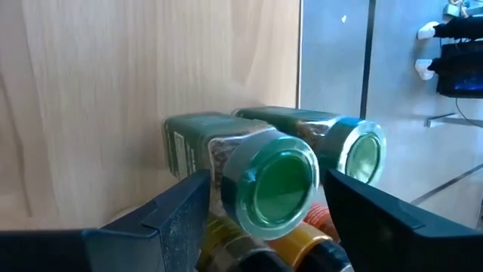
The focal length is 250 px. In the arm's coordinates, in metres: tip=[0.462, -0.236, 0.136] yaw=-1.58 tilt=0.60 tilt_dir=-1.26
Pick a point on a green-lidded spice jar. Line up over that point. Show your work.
Green-lidded spice jar: pixel (260, 161)
Going straight down, the gripper lands at: (269, 178)
Error right in the image ≈ -0.009 m
Error up in the image ≈ 0.011 m
Image right, in the arm's axes = (cos(yaw), sin(yaw)) = (cos(-1.58), sin(-1.58)) = (-0.009, -1.000)
Image up, in the arm's axes = (-sin(yaw), cos(yaw)) = (1.000, -0.009)
Move = error right × image right + error up × image up = -0.009 × (-0.009, -1.000) + 0.011 × (1.000, -0.009) = (0.011, 0.009) m
Goal = tip + move = (0.462, -0.236) + (0.011, 0.009) = (0.473, -0.227) m
Distance to move = √(0.011² + 0.009²) = 0.014 m
Already lined up (within 0.02 m)? 0.014 < 0.02, so yes
